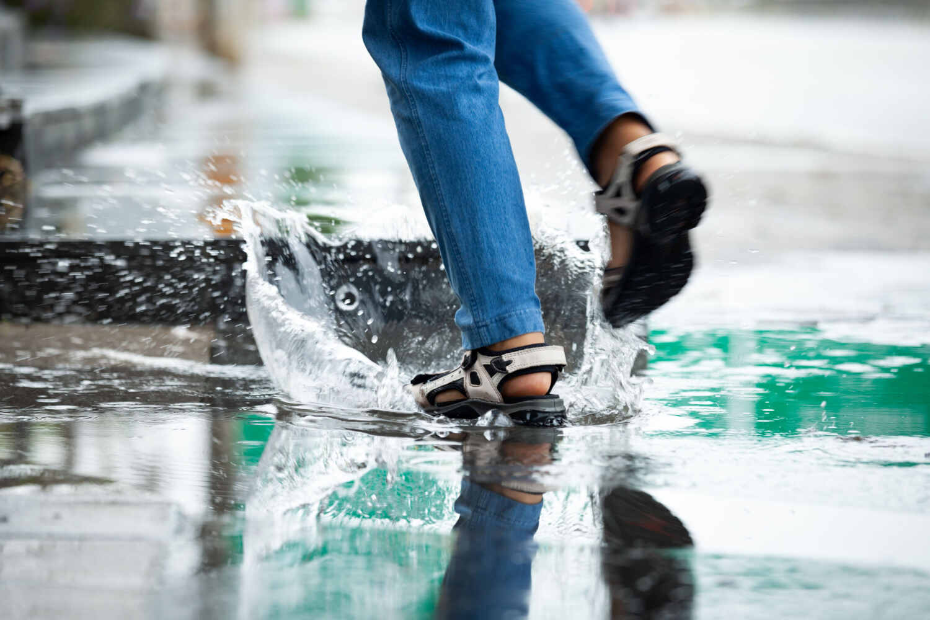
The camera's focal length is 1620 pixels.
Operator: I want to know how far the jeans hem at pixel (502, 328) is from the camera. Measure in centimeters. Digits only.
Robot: 254.9
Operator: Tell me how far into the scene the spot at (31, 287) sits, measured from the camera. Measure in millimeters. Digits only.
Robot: 3340
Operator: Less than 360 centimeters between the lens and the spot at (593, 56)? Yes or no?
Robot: Yes.
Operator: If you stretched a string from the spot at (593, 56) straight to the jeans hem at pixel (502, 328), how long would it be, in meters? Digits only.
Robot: 0.551
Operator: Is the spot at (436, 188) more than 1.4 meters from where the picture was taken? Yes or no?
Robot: Yes.
